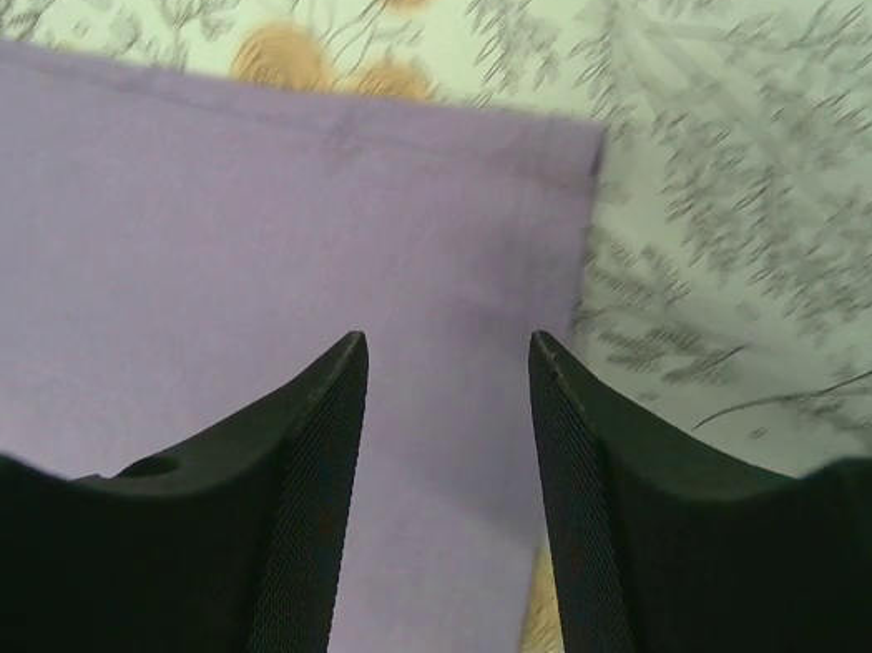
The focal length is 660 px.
The distance from the fingertips to the cloth at (150, 241) is 5.7 inches.
